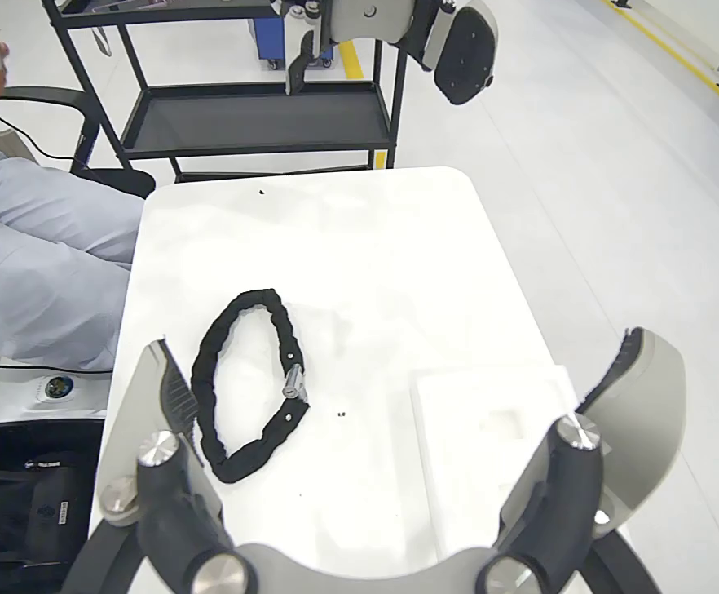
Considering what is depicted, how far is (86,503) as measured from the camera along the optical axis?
74.1cm

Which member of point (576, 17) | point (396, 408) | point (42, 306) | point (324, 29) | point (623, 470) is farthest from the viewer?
point (576, 17)

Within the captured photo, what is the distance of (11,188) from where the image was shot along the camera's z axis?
0.726 meters

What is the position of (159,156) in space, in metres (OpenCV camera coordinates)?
(-0.544, -0.380, 1.092)

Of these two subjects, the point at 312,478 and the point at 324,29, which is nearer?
the point at 324,29

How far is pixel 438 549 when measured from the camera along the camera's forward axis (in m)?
0.406

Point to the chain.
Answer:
[231, 392]

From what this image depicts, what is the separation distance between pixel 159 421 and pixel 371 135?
117.5 cm

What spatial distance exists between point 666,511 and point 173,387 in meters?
1.340

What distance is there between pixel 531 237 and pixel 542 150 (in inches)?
23.35

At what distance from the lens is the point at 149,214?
2.207 ft

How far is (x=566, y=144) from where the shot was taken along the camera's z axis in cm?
186.7

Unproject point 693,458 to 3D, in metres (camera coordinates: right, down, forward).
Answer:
(0.979, 0.474, 1.029)

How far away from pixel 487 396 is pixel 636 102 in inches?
99.27

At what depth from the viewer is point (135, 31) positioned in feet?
7.570

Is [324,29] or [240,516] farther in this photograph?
[240,516]

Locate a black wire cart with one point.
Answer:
(240,108)

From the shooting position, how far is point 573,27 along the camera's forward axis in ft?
8.759

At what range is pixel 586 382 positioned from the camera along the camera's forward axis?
1161 mm
